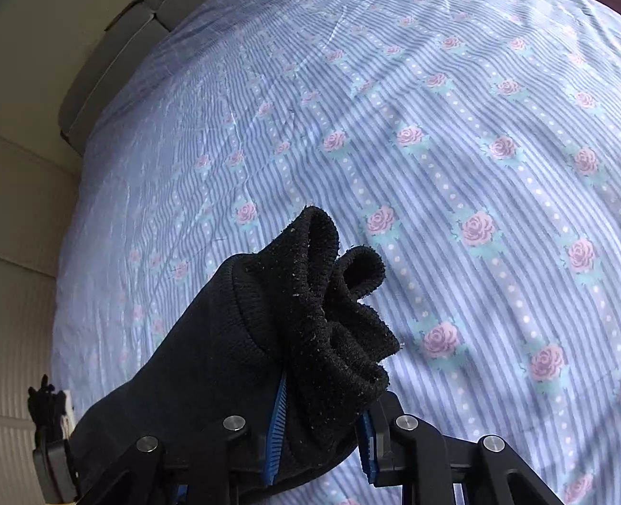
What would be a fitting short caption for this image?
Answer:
Gripper holding black fabric over floral bedding
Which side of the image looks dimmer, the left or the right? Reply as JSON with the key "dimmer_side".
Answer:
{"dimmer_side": "left"}
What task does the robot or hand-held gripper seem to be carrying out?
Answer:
Handling a dark cloth on a bed
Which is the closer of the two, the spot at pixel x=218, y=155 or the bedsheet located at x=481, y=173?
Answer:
The bedsheet located at x=481, y=173 sits closer.
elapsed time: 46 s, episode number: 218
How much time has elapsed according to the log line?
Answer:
46 s
